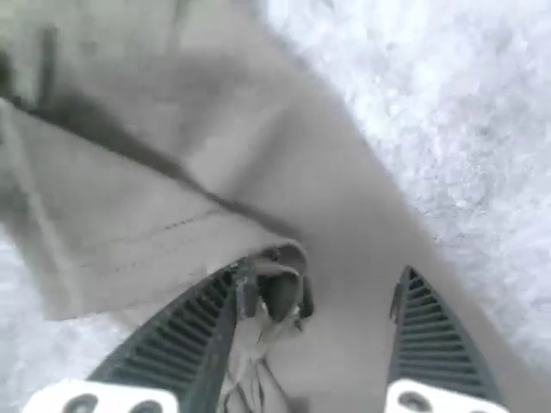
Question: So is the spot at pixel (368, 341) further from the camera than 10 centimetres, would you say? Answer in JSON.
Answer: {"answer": true}

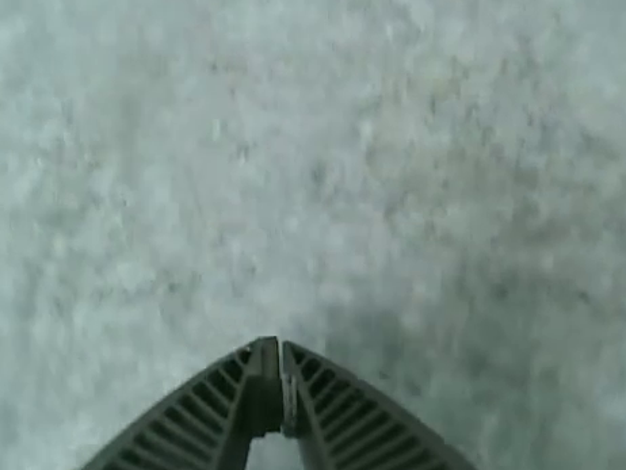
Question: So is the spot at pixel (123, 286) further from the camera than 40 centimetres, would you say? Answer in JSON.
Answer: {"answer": false}

